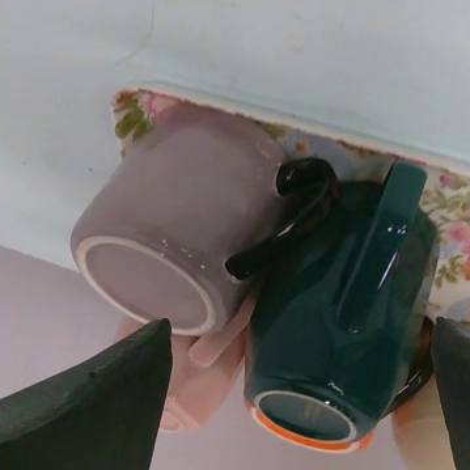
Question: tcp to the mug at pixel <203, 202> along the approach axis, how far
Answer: Around 0.081 metres forward.

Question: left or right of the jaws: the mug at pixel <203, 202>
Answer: Pretty sure it's left.

